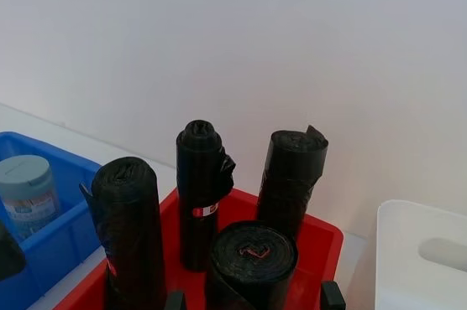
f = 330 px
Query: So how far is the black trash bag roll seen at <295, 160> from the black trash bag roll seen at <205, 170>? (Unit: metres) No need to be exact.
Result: 0.07 m
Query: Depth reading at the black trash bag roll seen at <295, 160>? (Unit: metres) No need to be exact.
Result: 0.26 m
